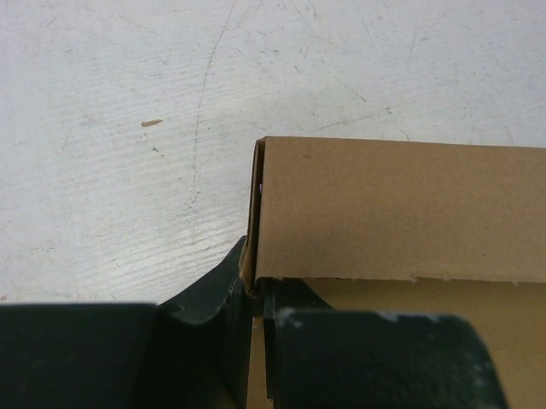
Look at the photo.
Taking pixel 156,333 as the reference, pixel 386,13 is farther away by 190 millimetres.
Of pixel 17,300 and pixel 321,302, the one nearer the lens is pixel 321,302.
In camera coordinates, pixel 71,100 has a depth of 198 millimetres.
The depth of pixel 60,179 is 189 millimetres.
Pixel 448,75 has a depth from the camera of 218 millimetres.
